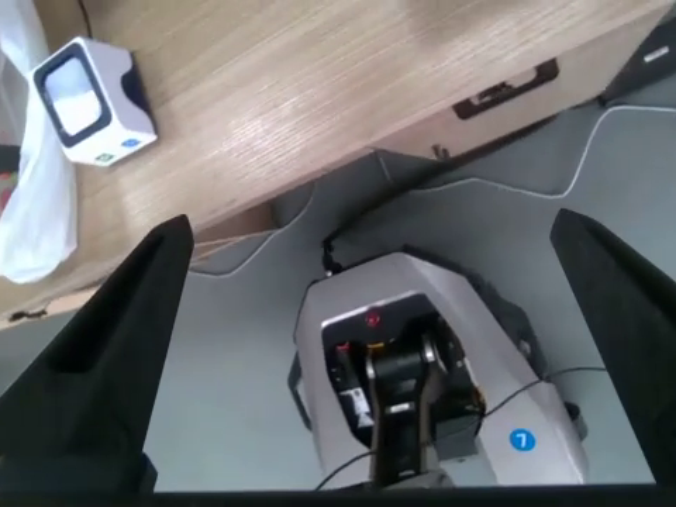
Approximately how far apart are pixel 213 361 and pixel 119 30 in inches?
42.33

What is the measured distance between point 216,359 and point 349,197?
2.170 feet

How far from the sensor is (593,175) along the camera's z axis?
38.69 inches

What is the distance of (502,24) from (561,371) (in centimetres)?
91.9

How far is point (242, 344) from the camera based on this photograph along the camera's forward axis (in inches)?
53.52

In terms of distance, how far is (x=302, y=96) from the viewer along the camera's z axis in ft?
1.430

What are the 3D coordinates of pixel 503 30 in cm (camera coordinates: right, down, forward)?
(13.1, -17.6, 36.1)

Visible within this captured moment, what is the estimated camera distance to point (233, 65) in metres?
0.462

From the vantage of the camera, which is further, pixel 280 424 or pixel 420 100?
pixel 280 424

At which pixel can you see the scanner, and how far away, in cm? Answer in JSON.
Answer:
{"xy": [93, 97], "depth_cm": 47.4}

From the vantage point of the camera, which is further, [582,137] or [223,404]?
[223,404]

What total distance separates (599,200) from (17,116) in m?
1.055

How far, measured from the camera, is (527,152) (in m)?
1.022

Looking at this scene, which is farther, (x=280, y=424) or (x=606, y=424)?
(x=280, y=424)

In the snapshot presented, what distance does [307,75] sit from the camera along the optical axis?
43.1 cm

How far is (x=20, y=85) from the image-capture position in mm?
578

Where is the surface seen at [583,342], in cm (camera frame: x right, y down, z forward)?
(55.7, 20.2, 104.0)

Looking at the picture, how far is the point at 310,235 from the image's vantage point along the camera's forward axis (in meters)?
1.225
